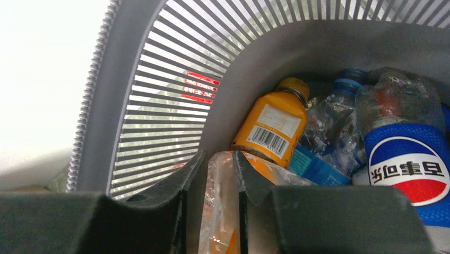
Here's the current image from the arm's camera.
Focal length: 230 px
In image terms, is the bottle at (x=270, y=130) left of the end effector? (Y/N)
N

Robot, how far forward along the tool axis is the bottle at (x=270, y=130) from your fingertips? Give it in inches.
2.2 inches

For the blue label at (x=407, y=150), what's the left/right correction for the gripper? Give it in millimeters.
134 millimeters right

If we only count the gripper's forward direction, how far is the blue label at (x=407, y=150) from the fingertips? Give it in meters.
0.011 meters

